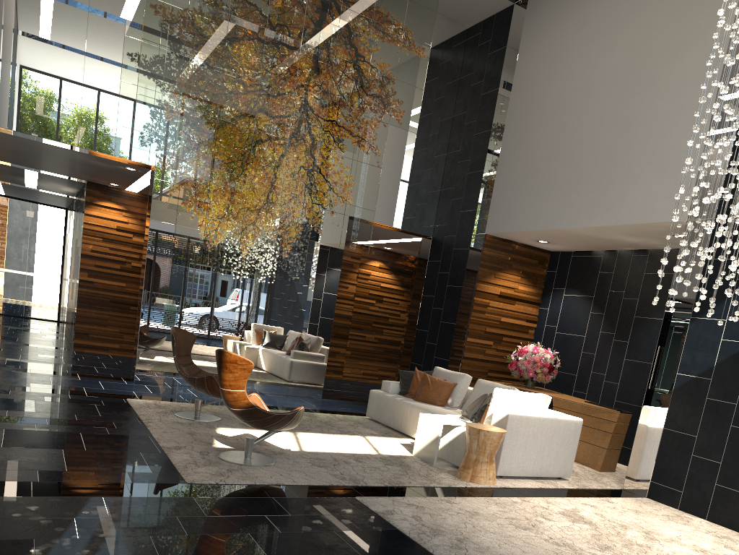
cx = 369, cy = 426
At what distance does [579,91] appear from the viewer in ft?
24.7

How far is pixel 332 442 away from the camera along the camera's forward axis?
21.6 ft

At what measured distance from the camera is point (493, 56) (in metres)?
9.00

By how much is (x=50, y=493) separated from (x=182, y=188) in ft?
15.7

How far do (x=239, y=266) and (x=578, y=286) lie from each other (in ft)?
15.8

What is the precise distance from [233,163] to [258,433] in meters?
3.49

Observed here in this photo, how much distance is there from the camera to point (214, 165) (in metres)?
7.44

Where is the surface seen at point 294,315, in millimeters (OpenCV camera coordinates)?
(-1127, -1668, 9301)

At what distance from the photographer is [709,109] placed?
4303mm

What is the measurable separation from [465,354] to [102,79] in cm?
585

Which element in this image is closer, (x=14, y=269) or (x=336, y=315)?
(x=336, y=315)

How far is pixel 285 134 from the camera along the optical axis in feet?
25.4

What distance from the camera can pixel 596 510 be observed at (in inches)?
218

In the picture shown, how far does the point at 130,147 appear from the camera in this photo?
7.79 metres

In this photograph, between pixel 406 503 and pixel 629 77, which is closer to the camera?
pixel 406 503

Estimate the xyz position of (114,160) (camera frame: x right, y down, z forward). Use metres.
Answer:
(-3.30, -3.44, 8.04)

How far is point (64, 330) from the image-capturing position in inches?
524

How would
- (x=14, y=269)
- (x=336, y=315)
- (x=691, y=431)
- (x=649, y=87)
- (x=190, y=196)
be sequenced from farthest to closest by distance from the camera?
(x=14, y=269) > (x=336, y=315) > (x=190, y=196) > (x=649, y=87) > (x=691, y=431)

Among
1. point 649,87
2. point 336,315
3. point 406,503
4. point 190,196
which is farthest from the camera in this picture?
point 336,315

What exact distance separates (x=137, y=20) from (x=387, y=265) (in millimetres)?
6590

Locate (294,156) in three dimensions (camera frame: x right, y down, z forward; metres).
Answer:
(-0.95, -3.42, 7.86)

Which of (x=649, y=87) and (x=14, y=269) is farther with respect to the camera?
(x=14, y=269)

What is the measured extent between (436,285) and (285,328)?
8.33ft
